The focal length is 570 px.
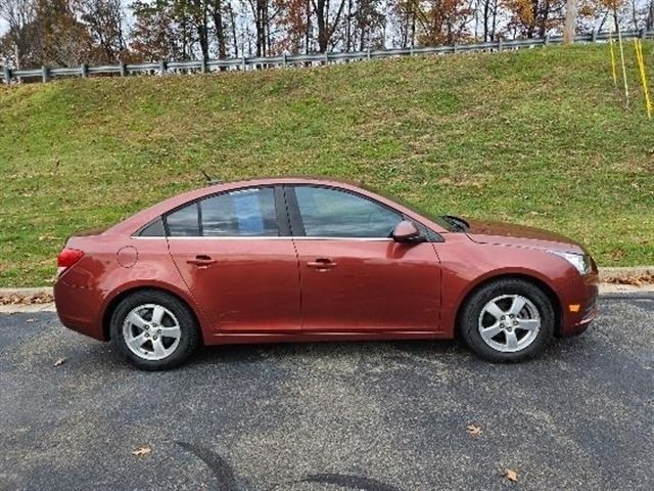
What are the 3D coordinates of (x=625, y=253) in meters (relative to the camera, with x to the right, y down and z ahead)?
(3.86, 0.10, 7.42)

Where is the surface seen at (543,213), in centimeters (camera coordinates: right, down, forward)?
(375, -56, 998)

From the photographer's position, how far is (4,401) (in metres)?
4.10

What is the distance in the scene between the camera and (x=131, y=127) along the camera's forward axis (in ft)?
60.0

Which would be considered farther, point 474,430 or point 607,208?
point 607,208

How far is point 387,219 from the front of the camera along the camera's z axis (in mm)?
4371

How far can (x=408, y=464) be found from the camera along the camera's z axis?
122 inches

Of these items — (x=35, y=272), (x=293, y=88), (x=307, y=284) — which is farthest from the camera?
(x=293, y=88)

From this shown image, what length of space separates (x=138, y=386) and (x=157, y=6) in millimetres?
38704

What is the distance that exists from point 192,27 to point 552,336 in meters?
38.8

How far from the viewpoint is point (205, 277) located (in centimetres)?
432

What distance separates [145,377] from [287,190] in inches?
70.3

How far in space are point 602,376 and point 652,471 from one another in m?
1.13

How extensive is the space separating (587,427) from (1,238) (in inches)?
374

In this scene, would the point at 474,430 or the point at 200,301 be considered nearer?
the point at 474,430

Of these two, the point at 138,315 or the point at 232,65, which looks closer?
the point at 138,315

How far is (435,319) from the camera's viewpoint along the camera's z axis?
14.2ft

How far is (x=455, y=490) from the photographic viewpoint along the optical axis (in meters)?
2.88

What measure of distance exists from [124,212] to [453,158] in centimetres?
763

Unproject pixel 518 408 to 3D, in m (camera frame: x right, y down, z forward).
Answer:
(1.22, 1.04, 3.65)

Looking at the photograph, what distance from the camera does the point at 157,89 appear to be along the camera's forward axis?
2102 cm

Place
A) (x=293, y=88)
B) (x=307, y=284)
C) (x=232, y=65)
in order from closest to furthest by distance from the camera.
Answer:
1. (x=307, y=284)
2. (x=293, y=88)
3. (x=232, y=65)

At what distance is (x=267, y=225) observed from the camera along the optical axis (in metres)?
4.40
